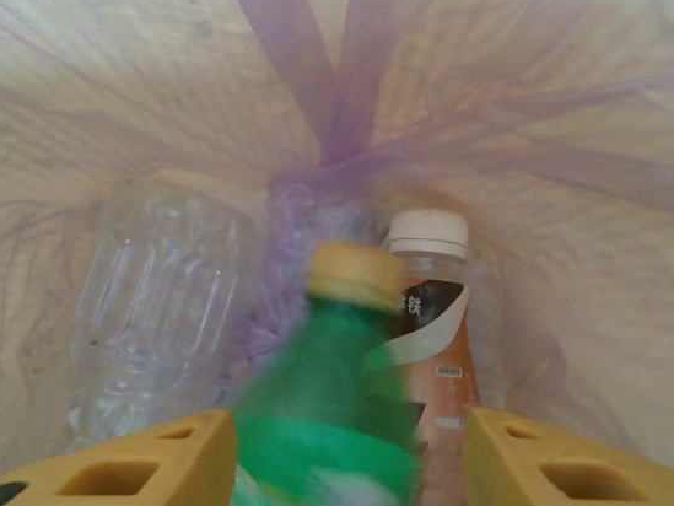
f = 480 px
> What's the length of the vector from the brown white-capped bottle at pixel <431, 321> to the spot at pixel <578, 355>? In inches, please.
2.1
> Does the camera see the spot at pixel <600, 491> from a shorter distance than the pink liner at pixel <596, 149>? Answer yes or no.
yes
